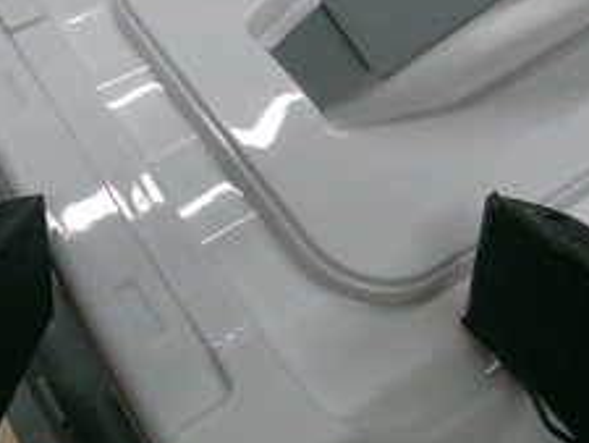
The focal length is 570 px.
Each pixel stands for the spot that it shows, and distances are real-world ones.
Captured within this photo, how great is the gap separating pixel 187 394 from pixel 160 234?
0.03 m

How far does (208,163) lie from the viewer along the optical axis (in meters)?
0.13

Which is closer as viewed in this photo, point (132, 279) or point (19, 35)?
point (132, 279)

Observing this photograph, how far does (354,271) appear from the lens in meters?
0.12

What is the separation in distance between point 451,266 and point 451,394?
3.0 cm

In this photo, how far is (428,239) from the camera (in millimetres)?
127

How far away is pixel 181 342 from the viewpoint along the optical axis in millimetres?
93

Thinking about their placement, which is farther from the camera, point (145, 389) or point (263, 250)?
point (263, 250)

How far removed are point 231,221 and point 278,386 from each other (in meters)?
0.04

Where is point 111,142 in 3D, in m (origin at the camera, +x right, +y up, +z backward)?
(-0.039, 0.017, -0.115)

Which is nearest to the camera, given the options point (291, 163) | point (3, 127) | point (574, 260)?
point (574, 260)

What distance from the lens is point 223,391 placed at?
0.09 metres

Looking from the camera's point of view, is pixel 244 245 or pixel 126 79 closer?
pixel 244 245

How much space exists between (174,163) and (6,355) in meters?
0.06

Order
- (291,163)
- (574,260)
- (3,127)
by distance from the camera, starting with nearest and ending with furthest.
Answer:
(574,260) → (3,127) → (291,163)

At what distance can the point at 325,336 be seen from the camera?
0.11 meters

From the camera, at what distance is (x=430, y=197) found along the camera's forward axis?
0.14 metres

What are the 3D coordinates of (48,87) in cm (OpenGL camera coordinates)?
(-5.5, 3.0, -12.0)

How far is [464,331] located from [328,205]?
0.122 feet

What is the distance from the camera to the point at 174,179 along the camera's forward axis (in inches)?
4.98

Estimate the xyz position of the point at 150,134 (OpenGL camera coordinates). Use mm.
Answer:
(-35, 21, -134)

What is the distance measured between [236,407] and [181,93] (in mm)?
82

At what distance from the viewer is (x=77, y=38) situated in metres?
0.15
